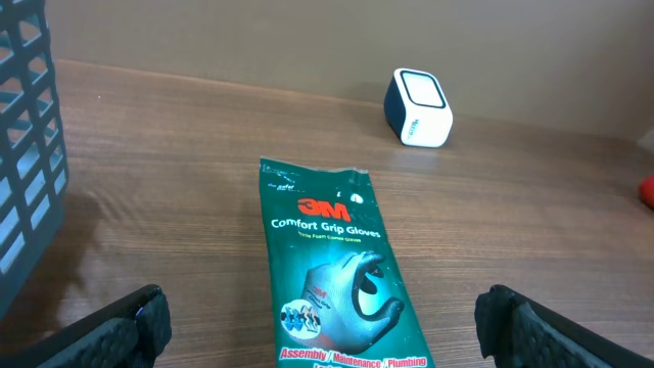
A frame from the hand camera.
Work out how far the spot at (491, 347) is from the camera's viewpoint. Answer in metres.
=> 0.095 metres
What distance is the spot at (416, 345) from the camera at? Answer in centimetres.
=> 25.2 centimetres
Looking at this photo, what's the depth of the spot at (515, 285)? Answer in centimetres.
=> 35.7 centimetres
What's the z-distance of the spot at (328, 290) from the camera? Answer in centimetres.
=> 26.8 centimetres
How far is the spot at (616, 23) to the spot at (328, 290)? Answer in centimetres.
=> 79.6 centimetres
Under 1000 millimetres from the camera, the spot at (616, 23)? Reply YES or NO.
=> YES
